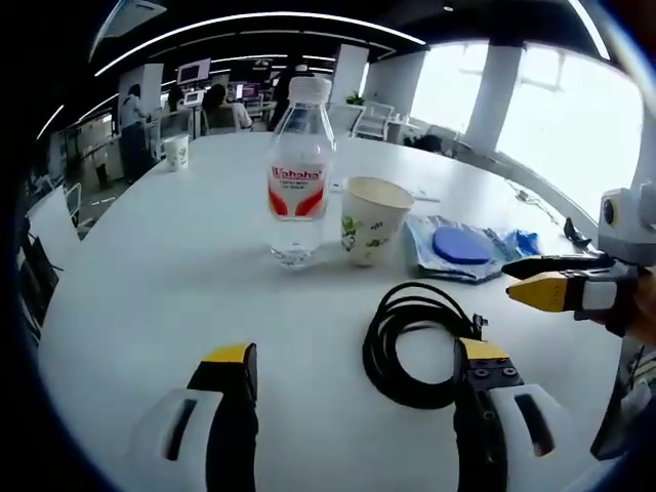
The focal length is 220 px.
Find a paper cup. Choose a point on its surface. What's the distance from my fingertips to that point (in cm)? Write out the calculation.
Where the fingertips would meet: at (344, 336), depth ≈ 12.4 cm
Paper cup: at (376, 205), depth ≈ 18.5 cm
Forward = object depth - fingertip depth = 18.5 - 12.4 = 6.1 cm
Right of the fingertips ≈ 2.6 cm
Down from the fingertips ≈ -9.1 cm
Straight-line distance = sqrt(forward^2 + right^2 + down^2) = sqrt(6.1^2 + 2.6^2 + (-9.1)^2) = 11.3 cm
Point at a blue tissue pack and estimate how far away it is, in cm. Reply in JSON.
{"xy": [499, 246], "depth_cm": 31.0}
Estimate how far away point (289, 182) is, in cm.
15.5
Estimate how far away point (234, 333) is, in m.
0.149
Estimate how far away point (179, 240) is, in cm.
21.4
